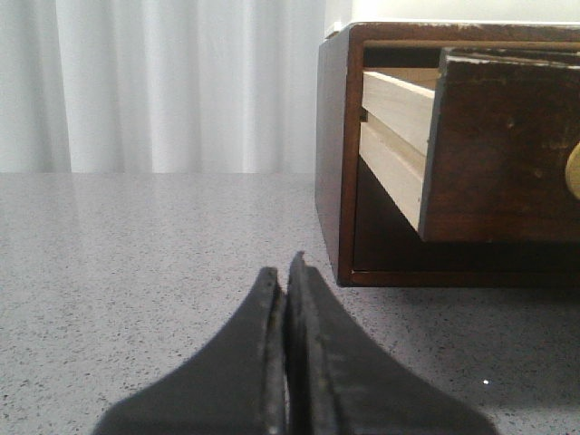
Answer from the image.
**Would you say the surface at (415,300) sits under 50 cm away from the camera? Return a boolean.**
true

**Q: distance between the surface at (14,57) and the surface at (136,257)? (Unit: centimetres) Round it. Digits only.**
52

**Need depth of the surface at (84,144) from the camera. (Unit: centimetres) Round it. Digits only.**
78

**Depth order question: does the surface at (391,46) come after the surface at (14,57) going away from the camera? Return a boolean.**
false

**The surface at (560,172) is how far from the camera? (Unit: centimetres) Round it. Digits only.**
18

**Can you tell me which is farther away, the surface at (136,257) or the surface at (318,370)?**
surface at (136,257)

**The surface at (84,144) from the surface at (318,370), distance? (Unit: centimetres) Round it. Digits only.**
81

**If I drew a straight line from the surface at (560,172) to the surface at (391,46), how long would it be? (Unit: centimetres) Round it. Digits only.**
19

